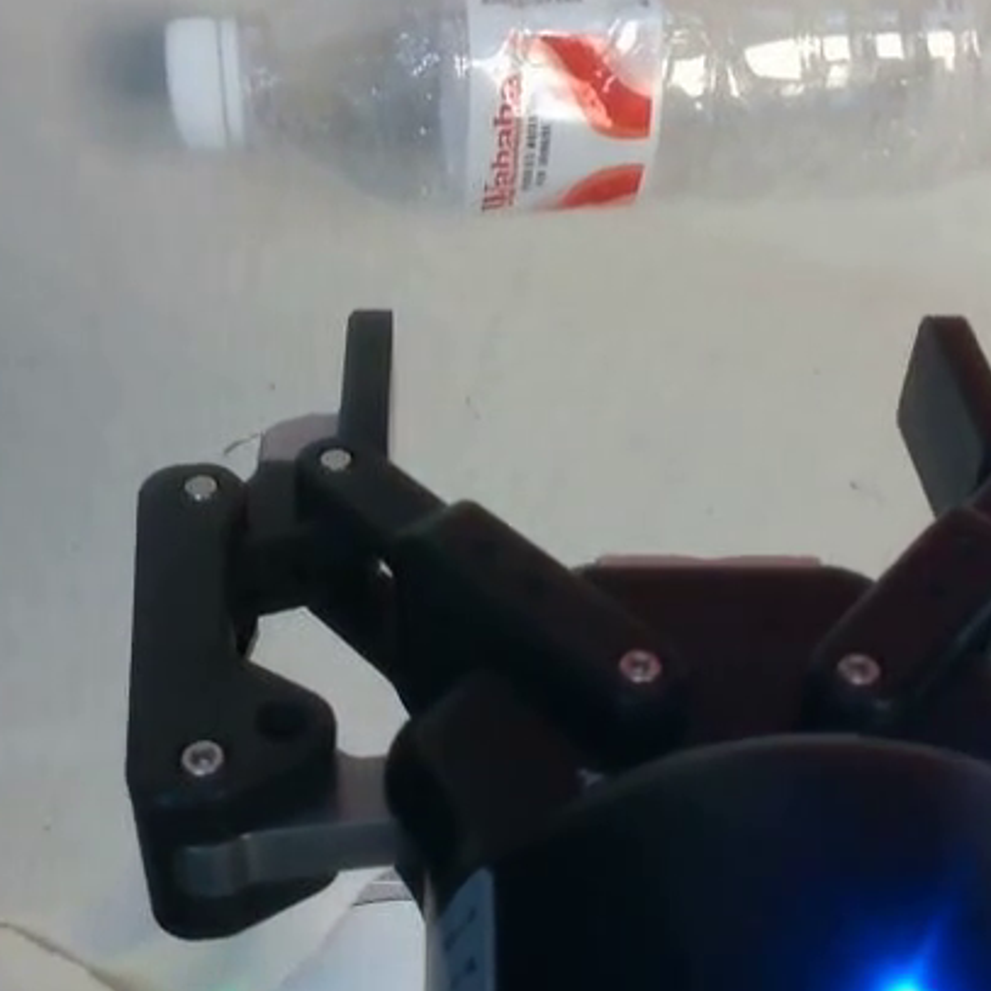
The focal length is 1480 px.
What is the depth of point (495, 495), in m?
0.528
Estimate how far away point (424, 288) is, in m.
0.467
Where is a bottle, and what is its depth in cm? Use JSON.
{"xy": [483, 76], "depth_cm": 35.9}
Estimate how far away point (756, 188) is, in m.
0.392
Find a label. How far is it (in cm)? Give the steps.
Position in the image: (563, 15)
Opposite edges: (468, 77), (663, 69)
Size in the image = √((663 - 468)² + (77 - 69)²) = 195 px
Physical size ≈ 4.8 cm
Depth = focal length × physical size / size in the image = 1480 × 4.8 / 195 = 36.4 cm
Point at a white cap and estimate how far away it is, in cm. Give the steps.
Position in the image: (203, 45)
Opposite edges: (200, 17), (211, 150)
Size in the image = √((211 - 200)² + (150 - 17)²) = 133 px
Physical size ≈ 3.2 cm
Depth = focal length × physical size / size in the image = 1480 × 3.2 / 133 = 35.6 cm
